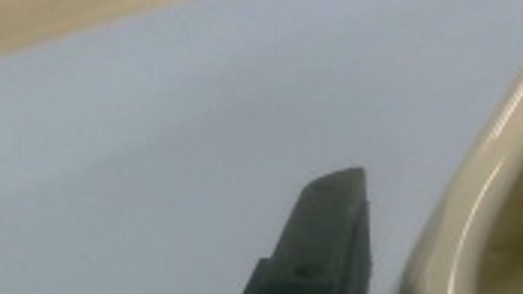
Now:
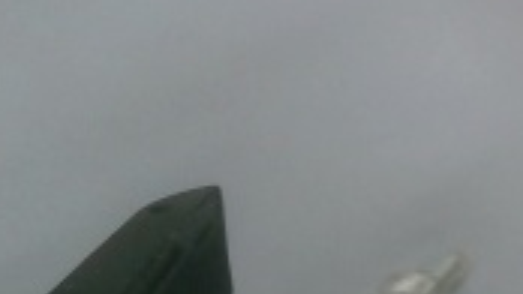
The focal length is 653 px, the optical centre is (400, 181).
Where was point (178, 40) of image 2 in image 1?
out of view
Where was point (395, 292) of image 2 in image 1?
out of view
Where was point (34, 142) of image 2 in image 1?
out of view
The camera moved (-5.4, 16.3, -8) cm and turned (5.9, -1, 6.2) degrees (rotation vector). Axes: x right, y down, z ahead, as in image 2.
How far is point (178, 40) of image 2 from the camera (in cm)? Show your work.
Same point in image 1: out of view, so can't triangulate
Depth ≈ 20.3 cm
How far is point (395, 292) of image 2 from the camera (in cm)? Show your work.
Same point in image 1: out of view, so can't triangulate
Depth ≈ 16.6 cm
